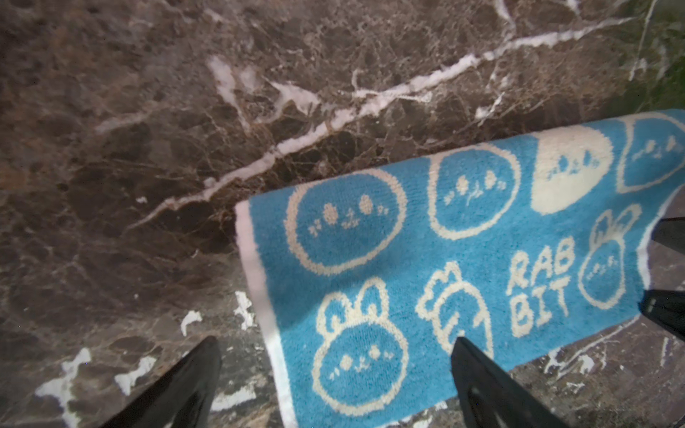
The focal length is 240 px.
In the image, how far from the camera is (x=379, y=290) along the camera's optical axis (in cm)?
11.7

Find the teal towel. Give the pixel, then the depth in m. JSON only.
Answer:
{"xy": [462, 259], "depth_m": 0.126}

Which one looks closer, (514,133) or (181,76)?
(181,76)

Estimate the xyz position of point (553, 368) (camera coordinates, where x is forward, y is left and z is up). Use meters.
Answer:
(0.199, -0.183, -0.120)

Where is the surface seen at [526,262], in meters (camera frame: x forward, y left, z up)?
(0.140, -0.113, -0.027)

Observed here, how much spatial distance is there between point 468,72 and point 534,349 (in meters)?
0.16

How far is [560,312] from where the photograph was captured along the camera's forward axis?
15.6 cm

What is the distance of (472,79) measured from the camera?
0.12 metres

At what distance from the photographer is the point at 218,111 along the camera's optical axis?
9.7 cm

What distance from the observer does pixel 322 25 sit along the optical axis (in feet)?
0.33

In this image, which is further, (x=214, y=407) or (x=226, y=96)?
(x=214, y=407)

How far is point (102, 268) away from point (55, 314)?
0.03 meters

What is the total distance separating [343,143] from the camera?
0.11 meters

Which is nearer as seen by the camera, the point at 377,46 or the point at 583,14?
the point at 377,46

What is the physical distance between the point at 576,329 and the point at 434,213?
14.9 centimetres

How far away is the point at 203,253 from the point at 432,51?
0.14 meters

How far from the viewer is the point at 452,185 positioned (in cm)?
10.6

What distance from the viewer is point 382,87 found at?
111mm
